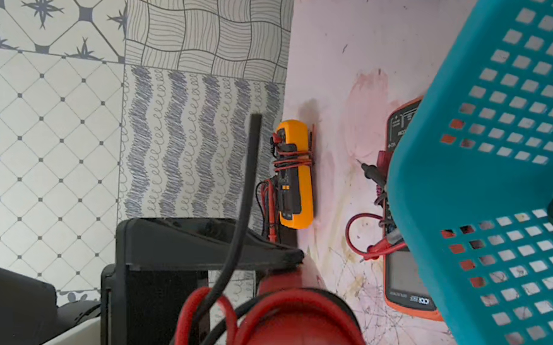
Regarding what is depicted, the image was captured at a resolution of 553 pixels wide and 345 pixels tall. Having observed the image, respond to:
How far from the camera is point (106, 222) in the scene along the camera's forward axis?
694 mm

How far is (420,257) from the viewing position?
10.01 inches

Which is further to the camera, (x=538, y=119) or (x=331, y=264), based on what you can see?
(x=331, y=264)

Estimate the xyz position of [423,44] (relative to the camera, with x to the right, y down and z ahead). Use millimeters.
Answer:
(140, -114, 407)

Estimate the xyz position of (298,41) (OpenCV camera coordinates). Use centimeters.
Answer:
(3.4, -19.0, 65.8)

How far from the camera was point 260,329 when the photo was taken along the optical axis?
4.03 inches

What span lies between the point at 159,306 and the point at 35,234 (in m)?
0.56

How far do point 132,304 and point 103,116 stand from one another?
520mm

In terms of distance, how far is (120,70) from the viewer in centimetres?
65.1

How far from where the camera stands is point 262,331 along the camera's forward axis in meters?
0.10

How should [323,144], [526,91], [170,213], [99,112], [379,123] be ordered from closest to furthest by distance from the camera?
[526,91], [379,123], [323,144], [99,112], [170,213]

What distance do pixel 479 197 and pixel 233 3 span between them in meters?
0.54

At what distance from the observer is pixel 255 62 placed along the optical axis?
73.0 cm

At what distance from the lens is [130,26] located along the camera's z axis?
0.64 metres

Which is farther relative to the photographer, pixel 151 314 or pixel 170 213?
pixel 170 213

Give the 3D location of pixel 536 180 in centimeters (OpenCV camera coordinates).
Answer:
(17.0, 0.5, 28.1)

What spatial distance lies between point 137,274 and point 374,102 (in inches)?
13.80

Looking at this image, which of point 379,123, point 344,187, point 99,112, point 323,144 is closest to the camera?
point 379,123

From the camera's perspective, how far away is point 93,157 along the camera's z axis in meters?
0.66

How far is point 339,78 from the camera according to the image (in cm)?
54.5

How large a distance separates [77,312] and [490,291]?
9.65 inches

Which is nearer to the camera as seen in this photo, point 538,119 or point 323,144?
point 538,119

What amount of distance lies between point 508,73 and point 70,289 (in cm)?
69.8
